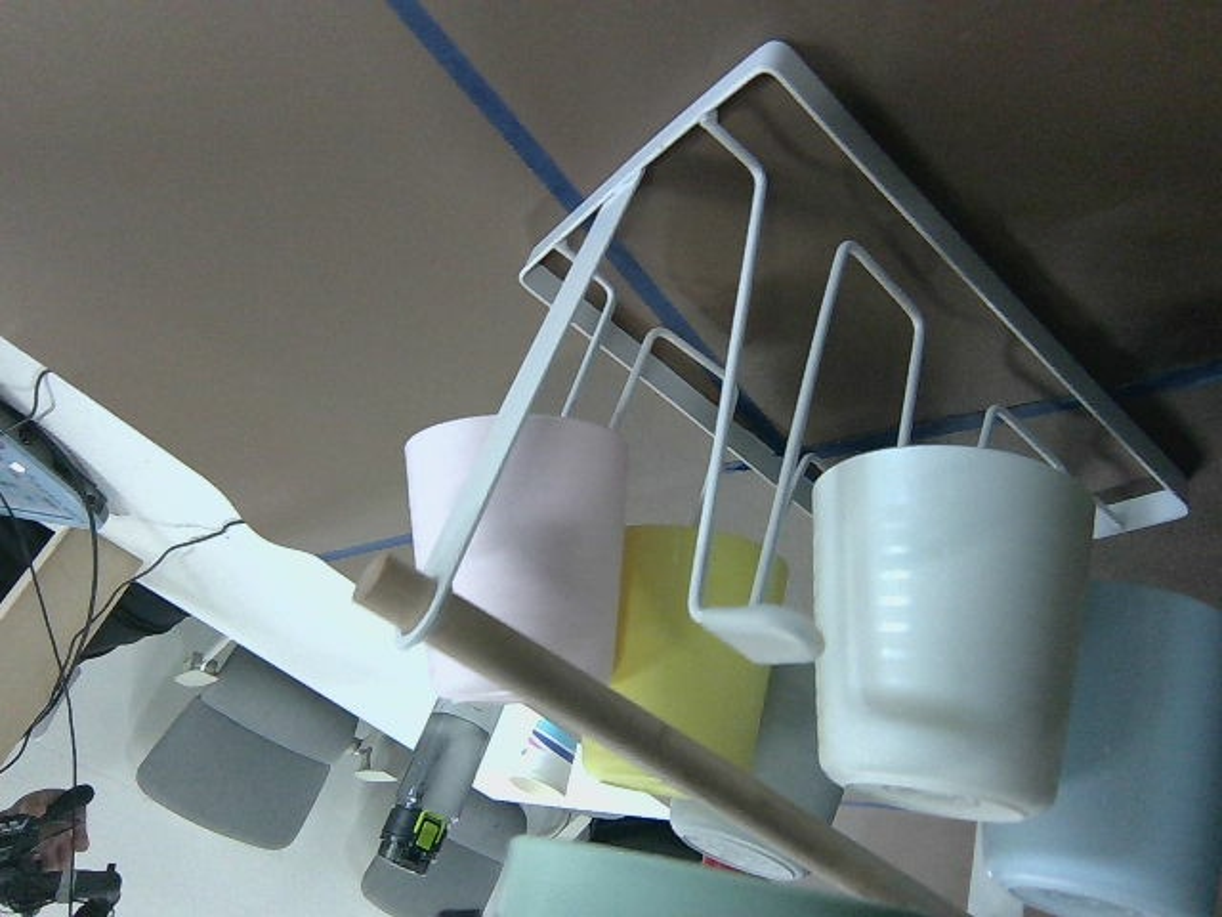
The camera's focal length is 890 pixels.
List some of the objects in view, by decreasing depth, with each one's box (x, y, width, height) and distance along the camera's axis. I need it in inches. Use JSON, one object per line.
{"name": "white metal cup rack", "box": [357, 42, 831, 871], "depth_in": 13.4}
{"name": "yellow cup", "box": [582, 525, 205, 272], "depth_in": 11.4}
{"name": "white cup", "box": [405, 416, 221, 287], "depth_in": 10.3}
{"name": "light blue cup", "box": [983, 583, 239, 334], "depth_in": 9.0}
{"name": "white cup", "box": [813, 445, 281, 376], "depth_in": 8.5}
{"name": "wooden dowel", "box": [355, 556, 609, 361], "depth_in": 7.7}

